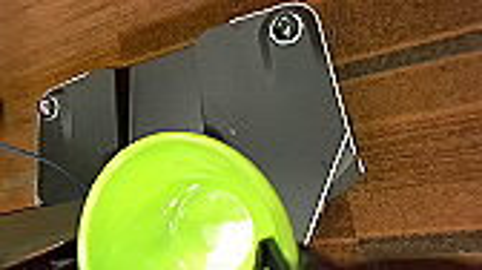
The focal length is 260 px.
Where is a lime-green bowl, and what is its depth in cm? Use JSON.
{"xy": [182, 208], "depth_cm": 17.5}
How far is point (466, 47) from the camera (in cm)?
58.3
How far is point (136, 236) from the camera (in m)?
0.151
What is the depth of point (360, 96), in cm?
64.2
